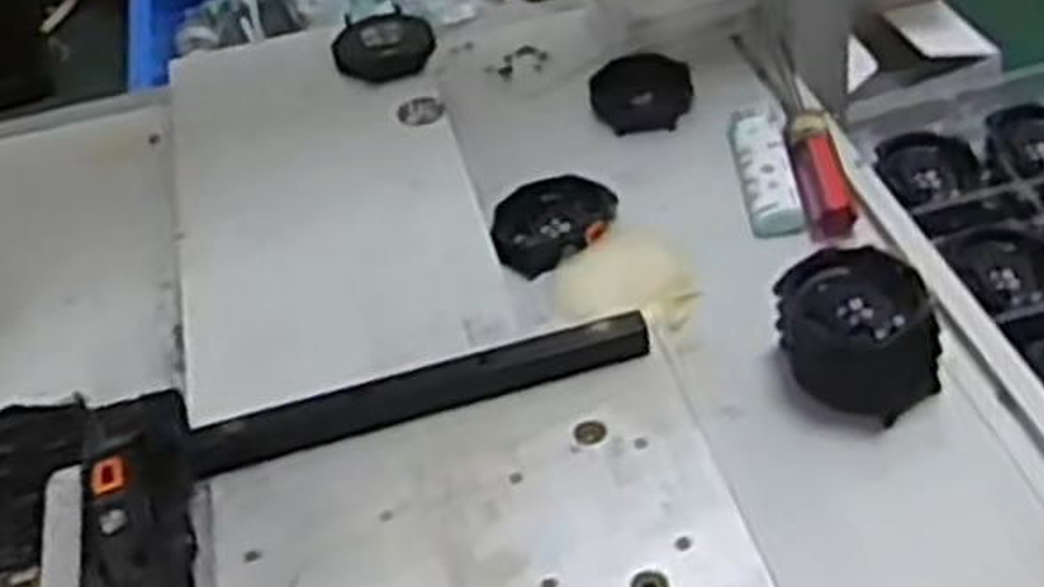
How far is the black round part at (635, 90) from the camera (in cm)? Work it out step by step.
Edge pixels: (588, 94), (694, 94)
Physical size ≈ 5.0 cm
Apparent size = 694 - 588 = 106 px
Focal length ≈ 1330 px
Distance from the camera = focal length * physical size / apparent size = 1330 * 5.0 / 106 = 62.7 cm
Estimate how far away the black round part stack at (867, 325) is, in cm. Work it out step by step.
Edge pixels: (857, 244), (857, 422)
Physical size ≈ 6.3 cm
Apparent size = 422 - 244 = 178 px
Distance from the camera = focal length * physical size / apparent size = 1330 * 6.3 / 178 = 47.1 cm
